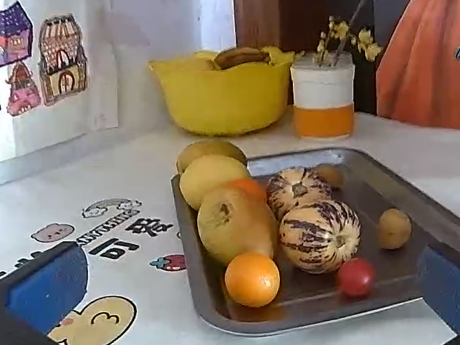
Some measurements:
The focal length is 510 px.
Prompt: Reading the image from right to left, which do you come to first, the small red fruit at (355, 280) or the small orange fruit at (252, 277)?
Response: The small red fruit.

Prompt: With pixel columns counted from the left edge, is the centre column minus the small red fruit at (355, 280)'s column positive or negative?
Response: Negative.

